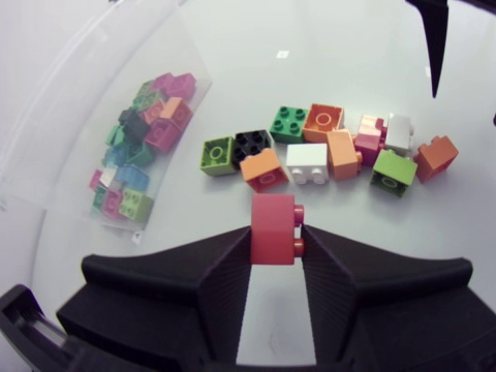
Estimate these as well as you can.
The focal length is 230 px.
To stop the lime brick at [216, 165] from being pushed sideways into the orange brick at [344, 156], which side of the lime brick at [216, 165] should a stopper go on, right or left, as the camera sees it? -> right
Turned a quarter turn counterclockwise, would the lime brick at [216, 165] sit above the green brick at [395, 168] in the picture? -> no
